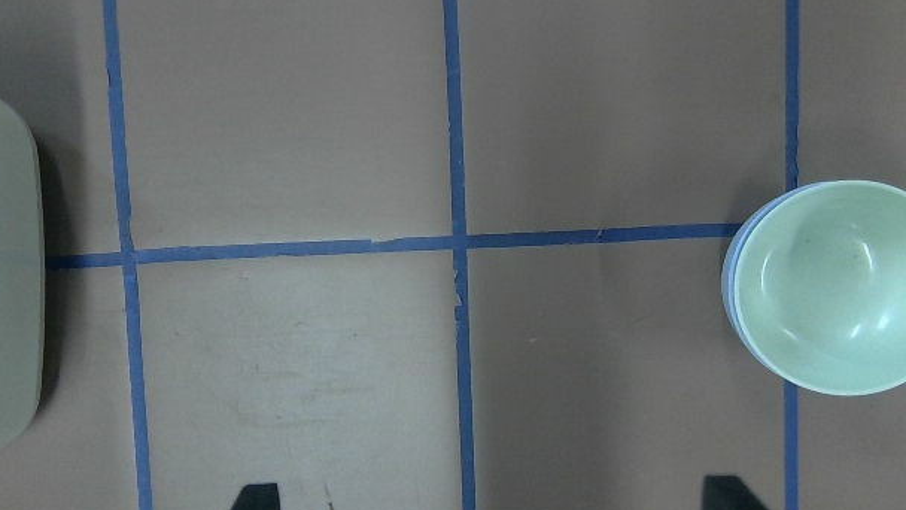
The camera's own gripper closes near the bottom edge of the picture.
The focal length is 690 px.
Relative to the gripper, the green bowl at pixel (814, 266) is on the right.
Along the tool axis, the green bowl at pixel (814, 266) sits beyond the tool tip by 13.2 in.
